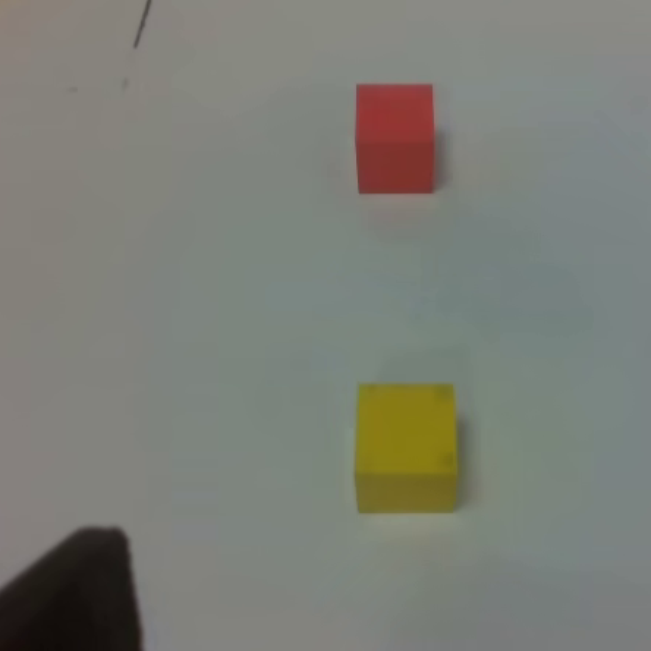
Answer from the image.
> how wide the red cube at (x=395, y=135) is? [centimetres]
3.9 centimetres
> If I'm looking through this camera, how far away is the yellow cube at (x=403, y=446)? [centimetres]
34.6 centimetres
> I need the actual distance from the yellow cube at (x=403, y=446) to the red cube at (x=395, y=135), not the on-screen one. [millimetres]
169 millimetres
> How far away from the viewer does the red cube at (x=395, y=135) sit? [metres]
0.439 metres
